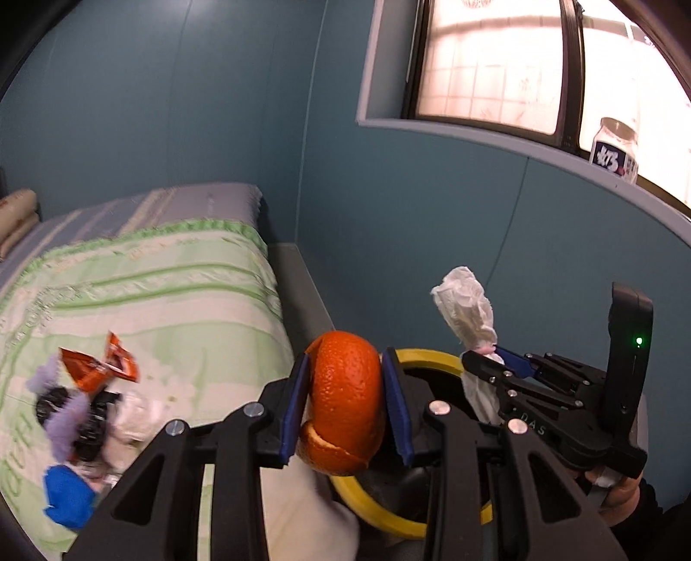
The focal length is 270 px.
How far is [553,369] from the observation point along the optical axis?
16.2 centimetres

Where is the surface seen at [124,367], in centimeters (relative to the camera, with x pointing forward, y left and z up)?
(28.4, 33.2, -11.2)

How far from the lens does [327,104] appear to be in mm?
1053

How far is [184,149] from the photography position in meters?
1.203

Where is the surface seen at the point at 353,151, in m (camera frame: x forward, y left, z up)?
(0.850, -0.027, 0.505)

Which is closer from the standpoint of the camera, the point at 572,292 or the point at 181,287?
the point at 572,292

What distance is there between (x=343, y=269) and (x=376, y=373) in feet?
3.103

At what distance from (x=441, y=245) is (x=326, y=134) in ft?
3.012

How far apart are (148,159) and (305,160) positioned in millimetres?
1019

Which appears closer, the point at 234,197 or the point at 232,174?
the point at 234,197

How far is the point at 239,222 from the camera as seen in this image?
0.874 meters

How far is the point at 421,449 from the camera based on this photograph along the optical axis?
61 mm

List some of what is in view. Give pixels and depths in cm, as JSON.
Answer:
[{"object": "orange peel", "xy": [347, 401], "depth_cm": 9.2}]

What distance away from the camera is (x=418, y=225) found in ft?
1.892

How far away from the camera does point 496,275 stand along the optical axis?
1.275ft

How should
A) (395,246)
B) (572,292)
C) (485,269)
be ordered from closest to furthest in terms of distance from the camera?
1. (572,292)
2. (485,269)
3. (395,246)

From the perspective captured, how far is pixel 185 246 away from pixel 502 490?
724mm

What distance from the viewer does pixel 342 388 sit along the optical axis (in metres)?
0.094
